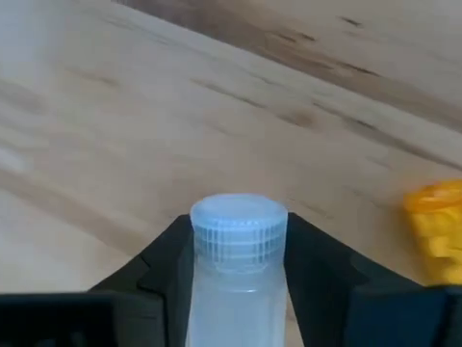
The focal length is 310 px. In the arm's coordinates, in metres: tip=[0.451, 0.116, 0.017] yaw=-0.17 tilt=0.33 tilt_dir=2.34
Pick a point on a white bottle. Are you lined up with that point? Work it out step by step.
White bottle: at (238, 255)
Going straight down, the gripper lands at: (238, 227)
Offset right in the picture ≈ 0.003 m
Offset up in the picture ≈ -0.005 m
Picture right, in the arm's axes = (cos(yaw), sin(yaw)) = (cos(-0.17), sin(-0.17)) = (0.986, -0.169)
Picture up, in the arm's axes = (-sin(yaw), cos(yaw)) = (0.169, 0.986)
Move = offset right × picture right + offset up × picture up = 0.003 × (0.986, -0.169) + (-0.005) × (0.169, 0.986) = (0.002, -0.005) m
New position = tip + move = (0.451, 0.116) + (0.002, -0.005) = (0.453, 0.111) m
Length of the move = √(0.002² + (-0.005)²) = 0.005 m
Lined up (within 0.02 m)? 0.005 < 0.02, so yes
